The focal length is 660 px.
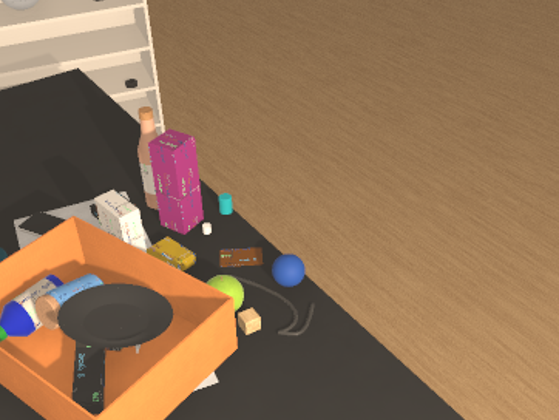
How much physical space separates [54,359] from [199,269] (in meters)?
0.334

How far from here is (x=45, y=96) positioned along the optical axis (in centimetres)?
196.4

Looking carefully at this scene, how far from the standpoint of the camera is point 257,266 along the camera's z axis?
132.0 centimetres

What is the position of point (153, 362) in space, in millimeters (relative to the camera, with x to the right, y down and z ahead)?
(-215, 261, 1114)

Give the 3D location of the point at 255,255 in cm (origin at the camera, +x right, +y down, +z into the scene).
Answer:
(-4.9, 9.3, 134.6)

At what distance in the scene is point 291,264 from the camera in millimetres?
1233

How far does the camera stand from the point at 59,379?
1.084 meters

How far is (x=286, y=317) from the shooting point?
3.948ft

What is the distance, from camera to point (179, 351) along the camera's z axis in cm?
99.4

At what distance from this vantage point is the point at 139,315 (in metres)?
1.112

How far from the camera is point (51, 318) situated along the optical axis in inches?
43.37

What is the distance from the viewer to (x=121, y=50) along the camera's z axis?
2736mm

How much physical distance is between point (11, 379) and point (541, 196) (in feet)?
7.614

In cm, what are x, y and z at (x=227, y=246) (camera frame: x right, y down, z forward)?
(-10.8, 7.6, 137.3)
